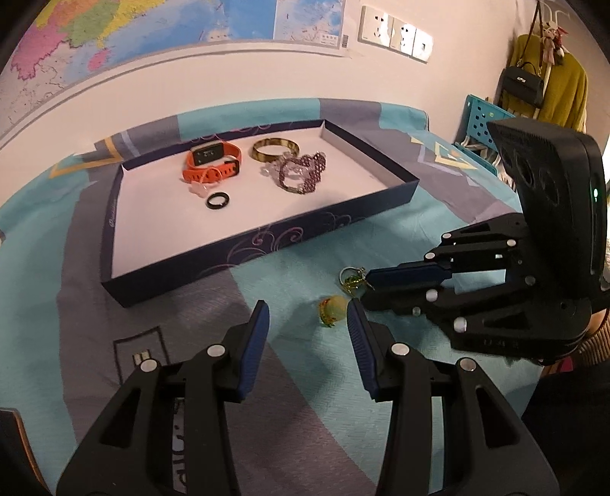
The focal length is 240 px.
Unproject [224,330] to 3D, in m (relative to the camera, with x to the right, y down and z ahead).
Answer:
(-0.052, 0.052, 0.133)

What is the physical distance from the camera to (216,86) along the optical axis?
284 millimetres

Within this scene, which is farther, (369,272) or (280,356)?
(369,272)

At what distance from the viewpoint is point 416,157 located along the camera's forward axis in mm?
341

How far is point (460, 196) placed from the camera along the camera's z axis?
0.925 ft

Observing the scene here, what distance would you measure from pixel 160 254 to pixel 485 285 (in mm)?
293

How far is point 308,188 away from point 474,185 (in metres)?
0.305

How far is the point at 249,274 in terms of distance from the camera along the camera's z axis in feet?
0.535

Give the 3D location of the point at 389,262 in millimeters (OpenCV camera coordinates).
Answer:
(67, 13, 185)

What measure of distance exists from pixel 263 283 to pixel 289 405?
8.4 cm

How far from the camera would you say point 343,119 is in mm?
426

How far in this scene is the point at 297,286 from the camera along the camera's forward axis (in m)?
0.162

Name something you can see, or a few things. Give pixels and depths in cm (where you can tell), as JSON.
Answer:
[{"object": "blue crate", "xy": [482, 120], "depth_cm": 59.1}, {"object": "purple bead bracelet", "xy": [302, 174]}, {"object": "yellow-stone ring", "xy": [333, 310]}, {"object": "gold-green ring", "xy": [352, 280]}, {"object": "black ring", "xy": [218, 200]}, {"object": "map", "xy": [114, 45]}]

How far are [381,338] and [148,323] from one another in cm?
14.2

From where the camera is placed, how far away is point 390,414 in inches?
4.16

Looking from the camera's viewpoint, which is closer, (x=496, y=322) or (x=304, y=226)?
(x=496, y=322)

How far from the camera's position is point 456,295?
0.106 m

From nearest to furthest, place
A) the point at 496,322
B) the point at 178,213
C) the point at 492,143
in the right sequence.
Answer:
the point at 496,322
the point at 178,213
the point at 492,143
